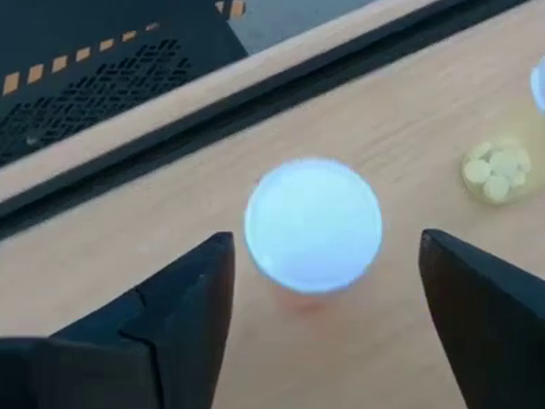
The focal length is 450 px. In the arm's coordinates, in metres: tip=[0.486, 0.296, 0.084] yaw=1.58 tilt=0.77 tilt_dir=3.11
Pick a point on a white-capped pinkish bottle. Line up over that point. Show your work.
White-capped pinkish bottle: at (314, 228)
Where the gripper would land: (327, 251)
Offset right in the picture ~ -0.006 m
Offset up in the picture ~ -0.003 m
Picture right, in the arm's axes = (cos(yaw), sin(yaw)) = (cos(1.58), sin(1.58)) = (-0.009, 1.000)
Picture up, in the arm's axes = (-sin(yaw), cos(yaw)) = (-1.000, -0.009)
Move = offset right * picture right + offset up * picture up = -0.006 * (-0.009, 1.000) + (-0.003) * (-1.000, -0.009) = (0.003, -0.006) m
New position = tip + move = (0.486, 0.296) + (0.003, -0.006) = (0.489, 0.290) m
Length of the move = sqrt(0.003**2 + (-0.006)**2) = 0.007 m
Lined up already (within 0.02 m)? 0.007 < 0.02, so yes
